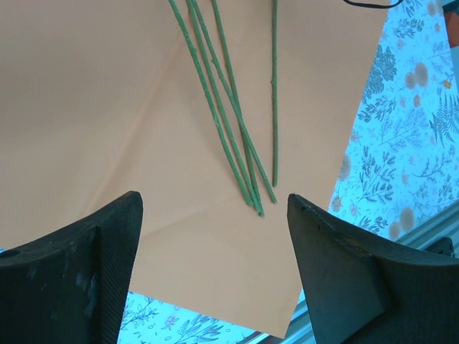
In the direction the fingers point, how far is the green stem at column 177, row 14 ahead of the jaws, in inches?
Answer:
9.6 inches
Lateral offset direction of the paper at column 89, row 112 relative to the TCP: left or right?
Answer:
Left
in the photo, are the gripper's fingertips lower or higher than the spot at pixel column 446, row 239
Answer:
Higher
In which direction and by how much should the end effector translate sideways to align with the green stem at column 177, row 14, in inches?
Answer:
Left 1.6 inches
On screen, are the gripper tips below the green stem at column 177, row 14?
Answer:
Yes
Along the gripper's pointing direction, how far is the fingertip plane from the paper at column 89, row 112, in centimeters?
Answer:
13.0 centimeters
